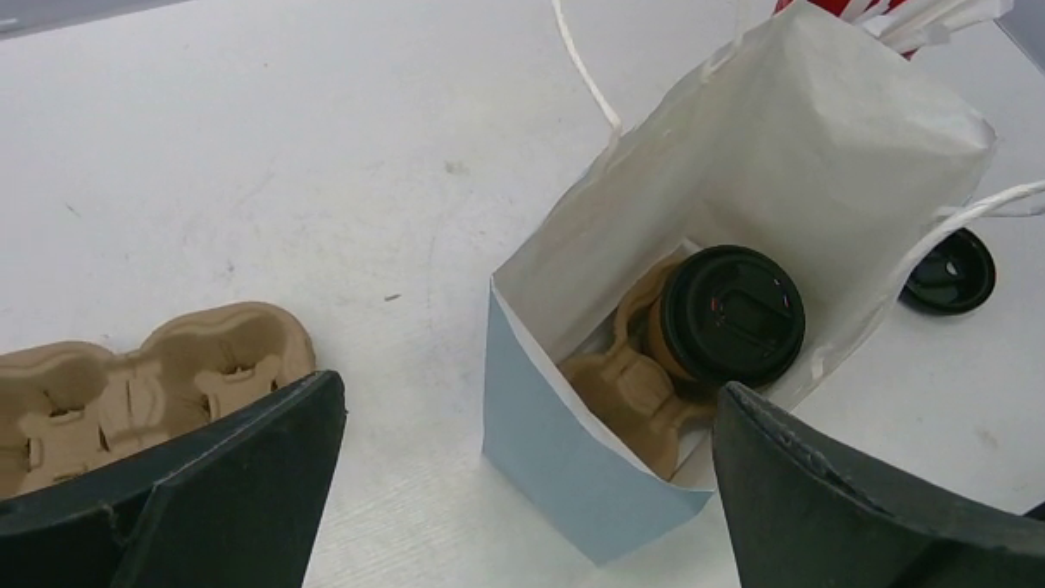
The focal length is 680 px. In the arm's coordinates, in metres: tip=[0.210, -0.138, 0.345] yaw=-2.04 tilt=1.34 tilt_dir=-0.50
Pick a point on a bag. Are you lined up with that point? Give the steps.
Bag: pixel (806, 147)
Where the gripper would land if it went straight down: (483, 559)
Offset right in the image: about 0.155 m
Offset up in the image: about 0.190 m
Image right, in the arm's axes = (cos(yaw), sin(yaw)) = (cos(-2.04), sin(-2.04)) = (-0.452, -0.892)
Image up, in the arm's axes = (-sin(yaw), cos(yaw)) = (0.892, -0.452)
Move = offset right * image right + offset up * image up = 0.155 * (-0.452, -0.892) + 0.190 * (0.892, -0.452) = (0.099, -0.224) m
New position = tip + move = (0.210, -0.138) + (0.099, -0.224) = (0.309, -0.362) m
Length of the move = sqrt(0.099^2 + (-0.224)^2) = 0.245 m
Lined up (within 0.02 m)? 0.245 >= 0.02, so no
